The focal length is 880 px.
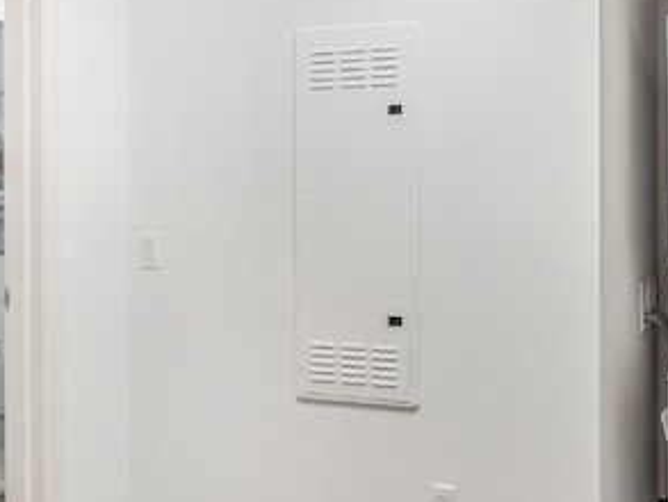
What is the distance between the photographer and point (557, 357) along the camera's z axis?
2.28m

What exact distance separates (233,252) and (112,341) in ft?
1.62

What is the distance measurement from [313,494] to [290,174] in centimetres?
96

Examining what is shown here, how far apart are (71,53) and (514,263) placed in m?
1.45

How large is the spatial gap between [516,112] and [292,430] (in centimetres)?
115

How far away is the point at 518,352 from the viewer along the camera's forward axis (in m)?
2.34

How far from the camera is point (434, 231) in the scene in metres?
2.46

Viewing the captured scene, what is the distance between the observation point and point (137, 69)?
295cm

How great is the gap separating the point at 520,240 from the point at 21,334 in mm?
1449

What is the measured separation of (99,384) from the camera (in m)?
2.84

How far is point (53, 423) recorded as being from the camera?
2.67 m

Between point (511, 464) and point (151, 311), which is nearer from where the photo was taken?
point (511, 464)

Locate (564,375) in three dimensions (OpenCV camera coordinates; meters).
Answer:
(0.61, 0.33, 2.27)

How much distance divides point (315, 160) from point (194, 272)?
1.80ft

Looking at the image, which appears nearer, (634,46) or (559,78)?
(559,78)

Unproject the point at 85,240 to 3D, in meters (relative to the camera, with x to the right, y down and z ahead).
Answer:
(-0.74, -0.03, 2.80)

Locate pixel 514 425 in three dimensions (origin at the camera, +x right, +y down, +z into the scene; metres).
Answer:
(0.49, 0.48, 2.34)

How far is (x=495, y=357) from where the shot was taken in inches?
93.2

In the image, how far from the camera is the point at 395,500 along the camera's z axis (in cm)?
252

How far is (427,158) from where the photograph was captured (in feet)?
8.09

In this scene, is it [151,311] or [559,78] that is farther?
[151,311]
